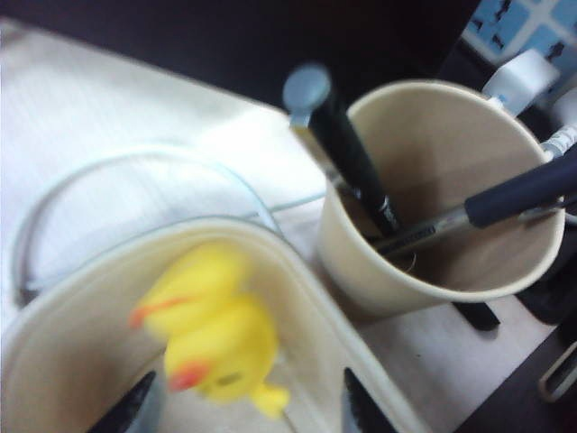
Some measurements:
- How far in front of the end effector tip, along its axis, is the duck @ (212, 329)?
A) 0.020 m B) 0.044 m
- B
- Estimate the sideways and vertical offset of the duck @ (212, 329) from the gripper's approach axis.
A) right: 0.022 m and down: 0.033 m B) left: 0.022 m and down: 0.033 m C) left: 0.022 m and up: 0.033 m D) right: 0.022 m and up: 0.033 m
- B
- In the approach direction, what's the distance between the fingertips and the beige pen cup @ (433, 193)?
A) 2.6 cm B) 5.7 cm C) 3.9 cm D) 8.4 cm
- D
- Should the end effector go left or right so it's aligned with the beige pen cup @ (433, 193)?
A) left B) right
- B
